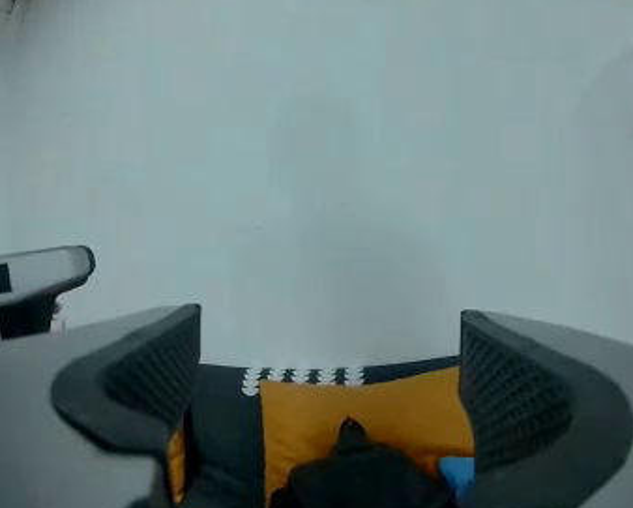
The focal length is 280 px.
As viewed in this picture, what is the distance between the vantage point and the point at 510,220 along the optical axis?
0.54 metres

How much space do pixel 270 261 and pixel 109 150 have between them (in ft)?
2.25

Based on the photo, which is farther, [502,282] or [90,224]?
[90,224]

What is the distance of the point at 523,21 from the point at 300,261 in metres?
0.81

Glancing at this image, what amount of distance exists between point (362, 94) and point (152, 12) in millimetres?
819

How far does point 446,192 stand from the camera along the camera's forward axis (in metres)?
0.57

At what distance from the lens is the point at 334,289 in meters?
0.67

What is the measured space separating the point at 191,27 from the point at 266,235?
67.6 cm

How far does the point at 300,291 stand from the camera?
2.284ft

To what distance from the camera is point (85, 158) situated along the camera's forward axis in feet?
2.74

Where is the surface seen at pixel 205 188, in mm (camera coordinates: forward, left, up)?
(714, 299, 165)

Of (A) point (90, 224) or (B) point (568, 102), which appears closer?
(B) point (568, 102)

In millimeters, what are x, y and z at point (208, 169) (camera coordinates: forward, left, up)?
(701, 289, 214)

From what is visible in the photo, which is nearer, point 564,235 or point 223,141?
point 564,235

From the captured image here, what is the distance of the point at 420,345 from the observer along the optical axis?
0.65 meters

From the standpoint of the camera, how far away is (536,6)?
403 mm

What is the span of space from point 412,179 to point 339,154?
0.570ft

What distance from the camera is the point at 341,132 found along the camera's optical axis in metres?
0.60

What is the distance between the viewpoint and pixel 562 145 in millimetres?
476

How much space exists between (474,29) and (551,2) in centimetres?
24.7

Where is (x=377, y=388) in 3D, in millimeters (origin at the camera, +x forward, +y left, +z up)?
(569, -120, -278)
